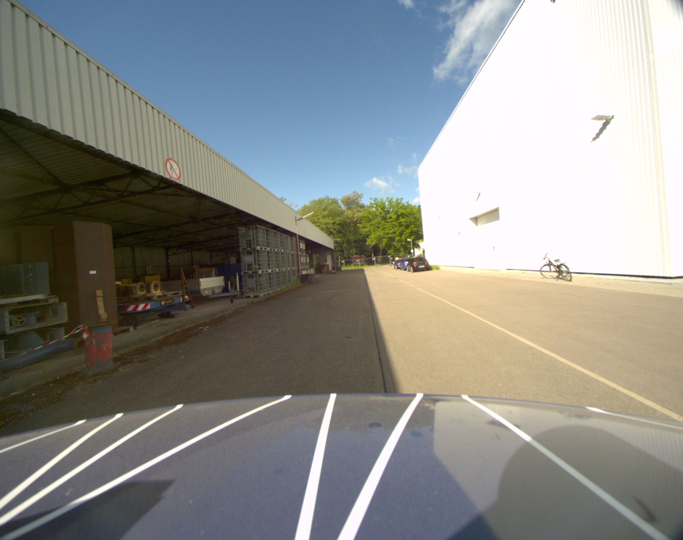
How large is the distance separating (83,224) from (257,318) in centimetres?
1319

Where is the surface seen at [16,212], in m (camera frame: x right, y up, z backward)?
(-13.87, 2.45, -10.44)

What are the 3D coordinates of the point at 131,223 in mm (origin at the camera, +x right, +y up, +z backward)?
(-12510, 2737, -14790)

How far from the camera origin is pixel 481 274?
56.7 feet

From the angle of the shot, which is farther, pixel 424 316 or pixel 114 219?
pixel 114 219

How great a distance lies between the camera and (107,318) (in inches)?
231

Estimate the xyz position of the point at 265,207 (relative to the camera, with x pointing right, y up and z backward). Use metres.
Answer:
(-3.99, 3.28, -13.26)

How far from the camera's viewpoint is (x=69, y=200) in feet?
33.5

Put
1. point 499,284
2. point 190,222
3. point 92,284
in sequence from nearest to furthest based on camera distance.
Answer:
point 92,284, point 499,284, point 190,222

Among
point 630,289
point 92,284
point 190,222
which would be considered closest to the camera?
point 92,284

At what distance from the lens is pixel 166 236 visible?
16779mm

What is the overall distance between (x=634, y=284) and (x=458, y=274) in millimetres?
10275

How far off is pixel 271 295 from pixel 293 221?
7420 mm

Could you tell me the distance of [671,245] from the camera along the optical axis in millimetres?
8256

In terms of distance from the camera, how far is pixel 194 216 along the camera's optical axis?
1595 centimetres

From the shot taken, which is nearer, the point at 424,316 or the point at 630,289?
the point at 424,316

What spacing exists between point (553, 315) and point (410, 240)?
48.5 m

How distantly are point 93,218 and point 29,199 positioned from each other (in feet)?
11.9

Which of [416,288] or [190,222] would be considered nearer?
[416,288]

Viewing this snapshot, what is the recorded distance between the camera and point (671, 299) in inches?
262

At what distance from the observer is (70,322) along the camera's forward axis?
206 inches

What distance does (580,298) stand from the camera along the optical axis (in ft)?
25.0

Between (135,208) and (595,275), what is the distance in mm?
21173
